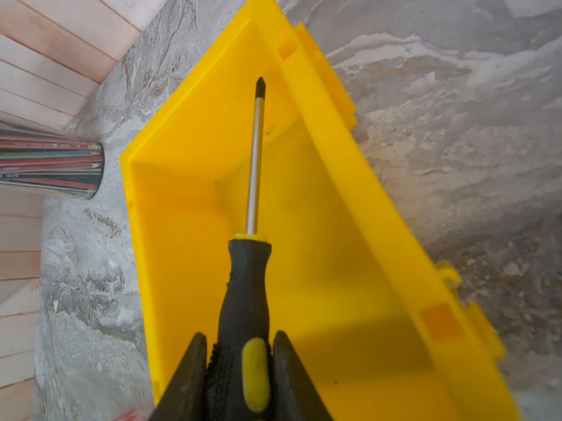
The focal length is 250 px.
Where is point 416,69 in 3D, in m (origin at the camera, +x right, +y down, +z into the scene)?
(0.069, -0.069, 0.143)

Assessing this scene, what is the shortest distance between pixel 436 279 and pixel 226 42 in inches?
4.33

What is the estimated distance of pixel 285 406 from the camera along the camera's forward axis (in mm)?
69

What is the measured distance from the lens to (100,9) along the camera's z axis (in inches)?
11.73

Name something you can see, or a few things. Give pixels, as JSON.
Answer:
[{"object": "bin", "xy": [356, 222]}]

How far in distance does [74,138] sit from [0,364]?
467 millimetres

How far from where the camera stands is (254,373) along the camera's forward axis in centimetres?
7.4

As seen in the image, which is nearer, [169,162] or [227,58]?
[227,58]

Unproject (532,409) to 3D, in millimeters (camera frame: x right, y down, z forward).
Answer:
(92, 69, 115)

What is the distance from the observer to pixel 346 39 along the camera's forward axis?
0.534 feet

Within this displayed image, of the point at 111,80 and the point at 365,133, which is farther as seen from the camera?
the point at 111,80

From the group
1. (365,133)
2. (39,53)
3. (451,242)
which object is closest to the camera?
(451,242)

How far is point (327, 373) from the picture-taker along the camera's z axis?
0.151 metres

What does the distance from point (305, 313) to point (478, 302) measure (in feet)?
0.262

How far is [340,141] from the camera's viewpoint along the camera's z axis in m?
0.077

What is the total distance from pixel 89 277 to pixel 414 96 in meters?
0.394

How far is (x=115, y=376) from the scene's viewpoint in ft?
0.847

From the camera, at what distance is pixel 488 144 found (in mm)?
128
